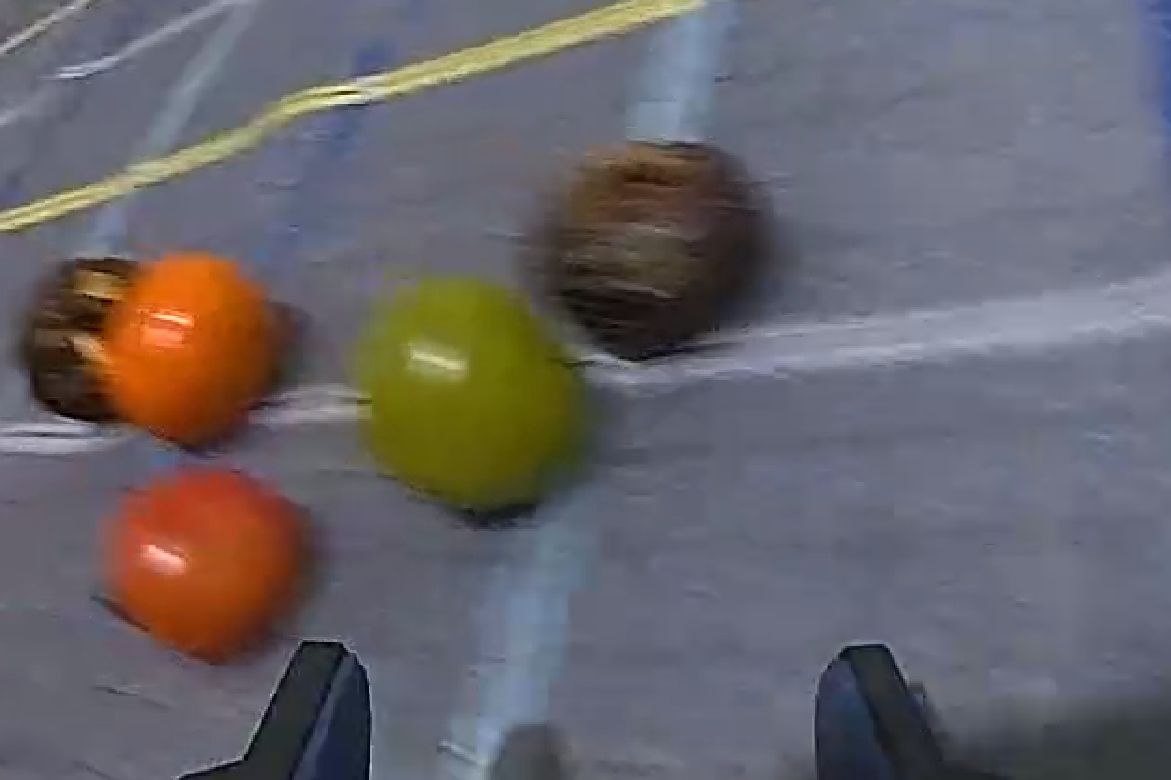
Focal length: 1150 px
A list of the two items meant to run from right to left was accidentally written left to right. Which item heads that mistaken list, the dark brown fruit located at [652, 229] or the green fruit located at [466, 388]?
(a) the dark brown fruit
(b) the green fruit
b
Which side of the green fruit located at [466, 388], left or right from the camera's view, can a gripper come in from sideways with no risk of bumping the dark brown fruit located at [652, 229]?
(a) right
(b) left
b
